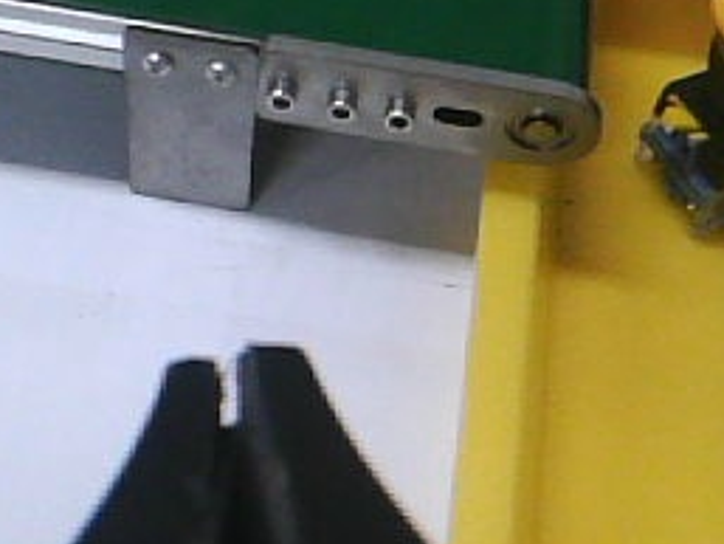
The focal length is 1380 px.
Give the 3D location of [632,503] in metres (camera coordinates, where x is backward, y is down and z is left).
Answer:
(-0.347, 0.053, -0.063)

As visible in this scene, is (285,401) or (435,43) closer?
(285,401)

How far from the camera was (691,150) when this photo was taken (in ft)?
1.197

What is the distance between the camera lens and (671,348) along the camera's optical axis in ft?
1.213

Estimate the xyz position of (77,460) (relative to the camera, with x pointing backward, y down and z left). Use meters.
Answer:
(-0.338, 0.045, 0.068)

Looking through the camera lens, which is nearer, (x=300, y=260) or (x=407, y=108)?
(x=407, y=108)

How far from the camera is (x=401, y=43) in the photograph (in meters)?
0.324

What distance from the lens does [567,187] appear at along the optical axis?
15.42 inches

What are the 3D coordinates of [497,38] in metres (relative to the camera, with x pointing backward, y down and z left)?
(-0.327, -0.055, -0.032)

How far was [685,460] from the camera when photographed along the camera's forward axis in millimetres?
354

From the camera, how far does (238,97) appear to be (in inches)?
13.08

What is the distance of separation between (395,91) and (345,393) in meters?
0.079

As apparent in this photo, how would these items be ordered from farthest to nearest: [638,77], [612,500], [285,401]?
[638,77] → [612,500] → [285,401]

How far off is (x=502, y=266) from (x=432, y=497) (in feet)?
0.188

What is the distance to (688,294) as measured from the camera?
37.8 centimetres

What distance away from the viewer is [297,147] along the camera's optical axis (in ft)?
1.284

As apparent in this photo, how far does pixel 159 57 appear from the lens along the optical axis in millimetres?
326

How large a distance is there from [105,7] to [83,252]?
0.246 feet

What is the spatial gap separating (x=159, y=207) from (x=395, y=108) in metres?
0.084

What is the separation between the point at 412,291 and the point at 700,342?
73mm

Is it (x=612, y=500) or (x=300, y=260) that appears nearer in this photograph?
(x=612, y=500)

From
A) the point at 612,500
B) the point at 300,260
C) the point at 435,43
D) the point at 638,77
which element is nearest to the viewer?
the point at 435,43

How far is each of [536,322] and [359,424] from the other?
0.050 meters
